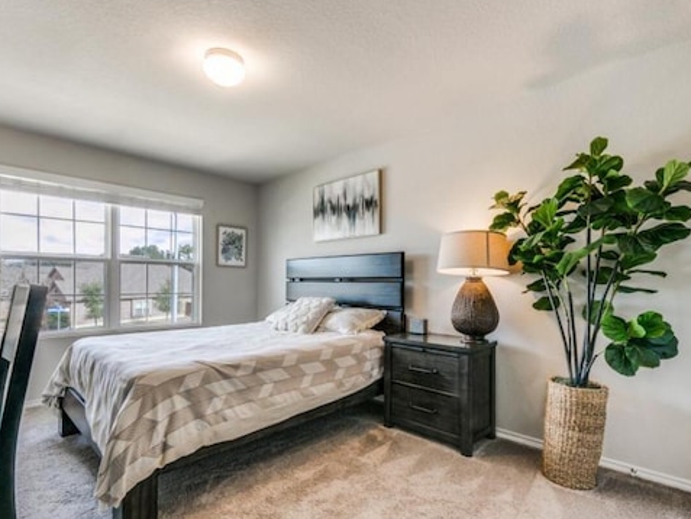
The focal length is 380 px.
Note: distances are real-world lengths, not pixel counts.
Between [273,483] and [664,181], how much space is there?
2.50 meters

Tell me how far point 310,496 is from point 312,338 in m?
1.17

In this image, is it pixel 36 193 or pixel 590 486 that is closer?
pixel 590 486

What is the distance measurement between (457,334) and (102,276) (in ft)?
11.2

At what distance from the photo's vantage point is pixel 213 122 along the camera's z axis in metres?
3.22

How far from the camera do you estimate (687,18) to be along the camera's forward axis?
2.04m

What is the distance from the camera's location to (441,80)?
8.52 ft

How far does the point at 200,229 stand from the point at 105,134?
1382 millimetres

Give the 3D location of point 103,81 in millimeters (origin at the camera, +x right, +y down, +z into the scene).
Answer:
(-1601, -1163, 2567)

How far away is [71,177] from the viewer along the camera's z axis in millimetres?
3526

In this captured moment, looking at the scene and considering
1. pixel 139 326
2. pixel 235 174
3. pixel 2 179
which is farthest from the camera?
pixel 235 174

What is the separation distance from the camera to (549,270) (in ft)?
7.39

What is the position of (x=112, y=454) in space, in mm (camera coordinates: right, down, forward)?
(-1025, 858, 1617)

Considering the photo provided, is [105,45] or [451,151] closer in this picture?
[105,45]

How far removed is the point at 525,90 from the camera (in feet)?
8.97

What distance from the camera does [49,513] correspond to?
1730 millimetres

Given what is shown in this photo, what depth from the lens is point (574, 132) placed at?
8.42ft

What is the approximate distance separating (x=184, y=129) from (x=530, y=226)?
112 inches

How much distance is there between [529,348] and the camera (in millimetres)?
2639

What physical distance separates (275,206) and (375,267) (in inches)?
73.6

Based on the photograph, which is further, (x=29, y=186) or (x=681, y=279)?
(x=29, y=186)

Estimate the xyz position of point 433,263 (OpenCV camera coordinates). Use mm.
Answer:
(737, 40, 3247)

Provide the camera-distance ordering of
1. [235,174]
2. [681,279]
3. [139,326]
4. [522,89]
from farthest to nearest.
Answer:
[235,174]
[139,326]
[522,89]
[681,279]
